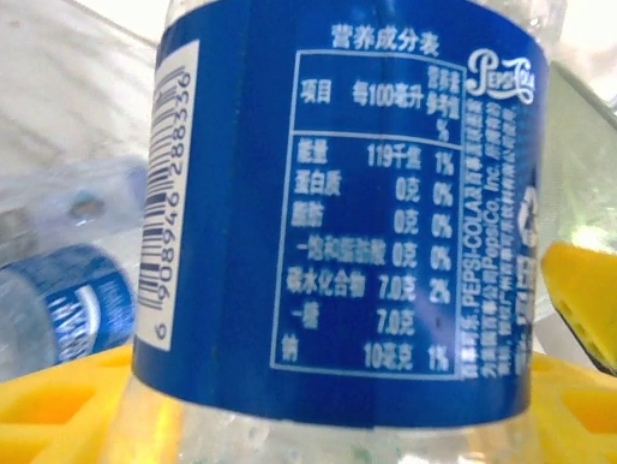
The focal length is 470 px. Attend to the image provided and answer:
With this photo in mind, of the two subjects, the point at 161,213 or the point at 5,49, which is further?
the point at 5,49

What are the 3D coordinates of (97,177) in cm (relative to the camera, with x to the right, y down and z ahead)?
(-16.7, -4.3, 37.3)

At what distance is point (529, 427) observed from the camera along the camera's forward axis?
0.202 ft

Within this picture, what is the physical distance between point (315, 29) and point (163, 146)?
0.027 metres

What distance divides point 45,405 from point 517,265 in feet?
0.229

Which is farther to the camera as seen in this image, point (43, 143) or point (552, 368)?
point (43, 143)

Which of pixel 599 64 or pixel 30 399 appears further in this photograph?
pixel 599 64

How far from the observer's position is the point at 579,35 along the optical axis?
0.664 meters

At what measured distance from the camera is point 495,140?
60 millimetres

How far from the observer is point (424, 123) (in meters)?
0.056

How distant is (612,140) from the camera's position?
0.427 metres

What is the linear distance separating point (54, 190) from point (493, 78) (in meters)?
0.346

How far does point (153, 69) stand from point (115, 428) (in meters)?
0.529

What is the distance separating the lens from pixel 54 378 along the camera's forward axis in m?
0.072

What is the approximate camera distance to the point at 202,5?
0.064 meters

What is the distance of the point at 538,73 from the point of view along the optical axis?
6.6cm

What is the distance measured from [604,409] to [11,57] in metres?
0.473

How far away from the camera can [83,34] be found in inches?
18.96

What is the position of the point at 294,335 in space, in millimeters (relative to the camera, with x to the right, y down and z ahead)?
(-2, 12, 54)

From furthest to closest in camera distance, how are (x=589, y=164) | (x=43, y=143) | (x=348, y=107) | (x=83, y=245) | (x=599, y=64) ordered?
1. (x=599, y=64)
2. (x=589, y=164)
3. (x=43, y=143)
4. (x=83, y=245)
5. (x=348, y=107)

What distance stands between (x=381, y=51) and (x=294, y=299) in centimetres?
3.1

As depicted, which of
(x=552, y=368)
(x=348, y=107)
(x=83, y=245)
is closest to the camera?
(x=348, y=107)

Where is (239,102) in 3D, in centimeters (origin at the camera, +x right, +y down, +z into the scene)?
(-0.9, -1.6, 5.8)
